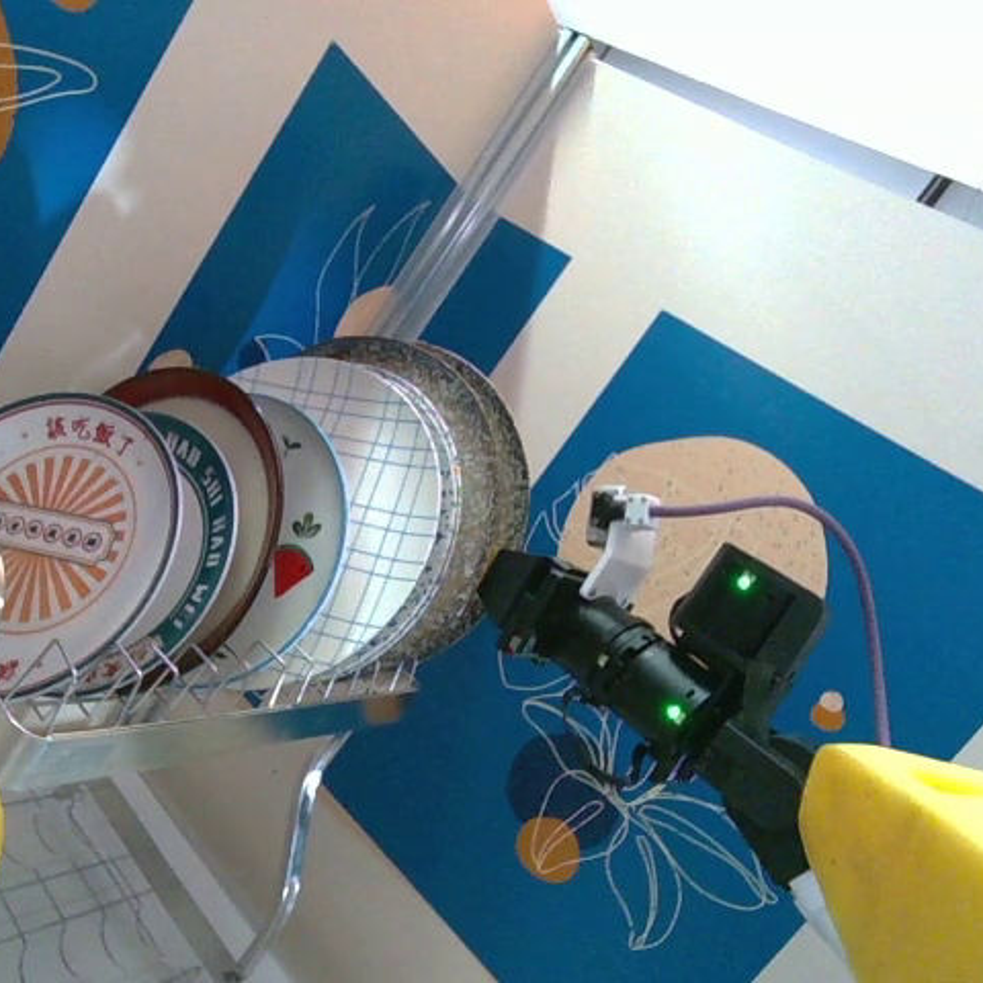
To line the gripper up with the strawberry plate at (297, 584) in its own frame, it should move 5.9 cm to the left and 20.3 cm down.
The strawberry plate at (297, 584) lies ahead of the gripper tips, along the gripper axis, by 36.5 cm.
